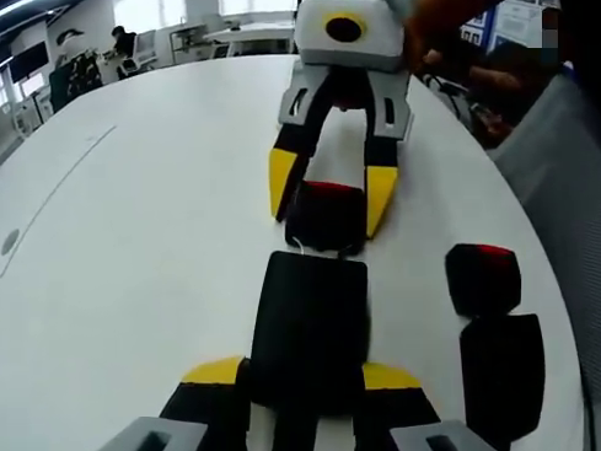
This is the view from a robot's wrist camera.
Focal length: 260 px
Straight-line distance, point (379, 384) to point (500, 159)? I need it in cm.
34.7 cm.
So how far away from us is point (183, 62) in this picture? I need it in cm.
323.3 cm.
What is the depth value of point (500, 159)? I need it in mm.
272 mm.
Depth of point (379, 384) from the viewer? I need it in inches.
3.2 in.
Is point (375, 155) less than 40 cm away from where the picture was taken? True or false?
True.
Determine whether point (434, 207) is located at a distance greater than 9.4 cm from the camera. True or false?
True.
